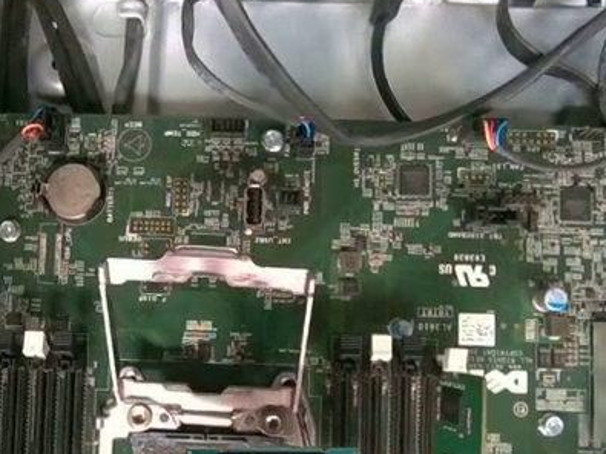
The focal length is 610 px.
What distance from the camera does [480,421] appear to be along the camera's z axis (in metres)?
0.18

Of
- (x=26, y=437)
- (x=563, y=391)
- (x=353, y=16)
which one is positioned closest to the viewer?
(x=26, y=437)

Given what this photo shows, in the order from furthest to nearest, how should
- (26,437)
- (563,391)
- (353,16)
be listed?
(353,16)
(563,391)
(26,437)

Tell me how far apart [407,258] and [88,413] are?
0.413 ft

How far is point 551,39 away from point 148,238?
0.578 feet

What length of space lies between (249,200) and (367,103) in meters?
0.07

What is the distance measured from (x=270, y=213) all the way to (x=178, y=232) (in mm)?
34

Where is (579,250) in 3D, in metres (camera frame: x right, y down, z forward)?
(0.098, 0.009, 0.229)

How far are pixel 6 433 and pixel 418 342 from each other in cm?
14.6

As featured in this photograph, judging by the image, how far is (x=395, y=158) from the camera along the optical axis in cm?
22.9

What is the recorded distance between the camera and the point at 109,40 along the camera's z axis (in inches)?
9.61

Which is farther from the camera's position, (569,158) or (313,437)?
(569,158)

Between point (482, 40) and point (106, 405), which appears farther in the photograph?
point (482, 40)

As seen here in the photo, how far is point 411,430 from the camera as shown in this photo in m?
0.21

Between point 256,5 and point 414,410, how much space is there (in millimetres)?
165

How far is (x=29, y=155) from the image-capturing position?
0.22 metres

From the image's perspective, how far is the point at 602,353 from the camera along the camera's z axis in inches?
8.55

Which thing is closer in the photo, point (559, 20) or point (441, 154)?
point (441, 154)

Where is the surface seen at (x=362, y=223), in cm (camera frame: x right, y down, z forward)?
(2.1, -0.1, 22.4)

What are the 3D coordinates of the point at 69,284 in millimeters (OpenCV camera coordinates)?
(-84, 20, 211)

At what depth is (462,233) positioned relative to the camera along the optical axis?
0.23 meters

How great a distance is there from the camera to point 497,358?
0.22m

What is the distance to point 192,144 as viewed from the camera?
0.22m
